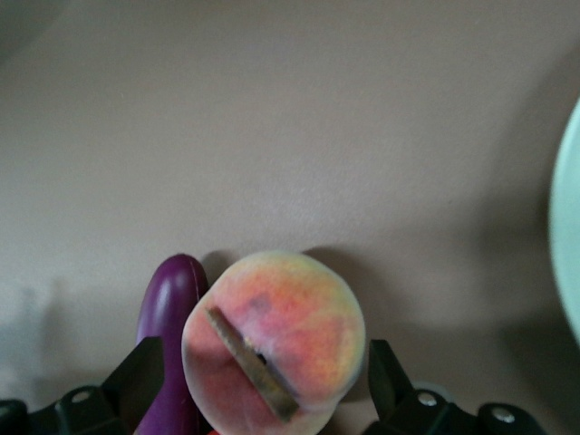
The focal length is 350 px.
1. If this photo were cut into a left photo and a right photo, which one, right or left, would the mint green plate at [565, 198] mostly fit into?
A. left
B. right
B
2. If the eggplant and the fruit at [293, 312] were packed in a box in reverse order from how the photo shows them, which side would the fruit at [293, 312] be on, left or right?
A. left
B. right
A
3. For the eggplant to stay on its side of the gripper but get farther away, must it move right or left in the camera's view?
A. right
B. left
B
